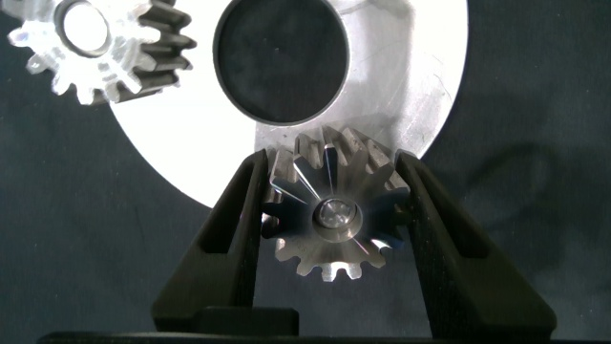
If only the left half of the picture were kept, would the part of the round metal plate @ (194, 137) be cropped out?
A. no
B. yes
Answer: A. no
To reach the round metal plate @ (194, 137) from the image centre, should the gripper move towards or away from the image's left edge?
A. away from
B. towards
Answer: B. towards
